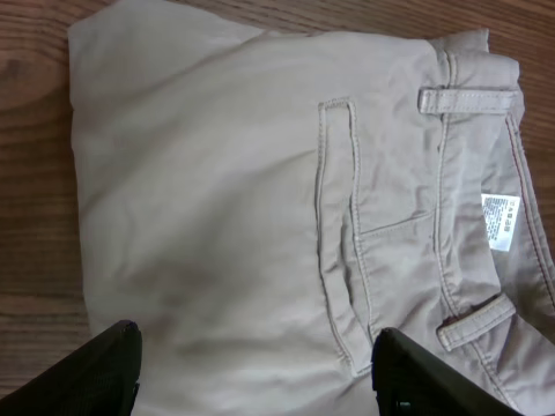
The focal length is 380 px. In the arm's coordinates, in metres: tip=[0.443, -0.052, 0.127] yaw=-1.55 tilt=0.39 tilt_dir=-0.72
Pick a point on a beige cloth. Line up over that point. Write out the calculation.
Beige cloth: at (294, 156)
Where the gripper would land: (211, 253)
Offset right in the image ≈ 0.041 m
Offset up in the image ≈ 0.044 m
Image right, in the arm's axes = (cos(yaw), sin(yaw)) = (cos(-1.55), sin(-1.55)) = (0.021, -1.000)
Image up, in the arm's axes = (-sin(yaw), cos(yaw)) = (1.000, 0.021)
Move = offset right · image right + offset up · image up = 0.041 · (0.021, -1.000) + 0.044 · (1.000, 0.021) = (0.045, -0.040) m
New position = tip + move = (0.443, -0.052) + (0.045, -0.040) = (0.488, -0.092) m
Distance to move = √(0.045² + (-0.040)²) = 0.060 m
Lined up before moving (within 0.02 m)? 0.060 ≥ 0.02, so no
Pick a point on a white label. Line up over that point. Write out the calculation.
White label: at (498, 203)
Where the gripper would land: (211, 253)
Offset right in the image ≈ 0.186 m
Offset up in the image ≈ 0.014 m
Image right, in the arm's axes = (cos(yaw), sin(yaw)) = (cos(-1.55), sin(-1.55)) = (0.021, -1.000)
Image up, in the arm's axes = (-sin(yaw), cos(yaw)) = (1.000, 0.021)
Move = offset right · image right + offset up · image up = 0.186 · (0.021, -1.000) + 0.014 · (1.000, 0.021) = (0.018, -0.186) m
New position = tip + move = (0.443, -0.052) + (0.018, -0.186) = (0.461, -0.238) m
Distance to move = √(0.018² + (-0.186)²) = 0.187 m
Lined up before moving (within 0.02 m)? 0.187 ≥ 0.02, so no
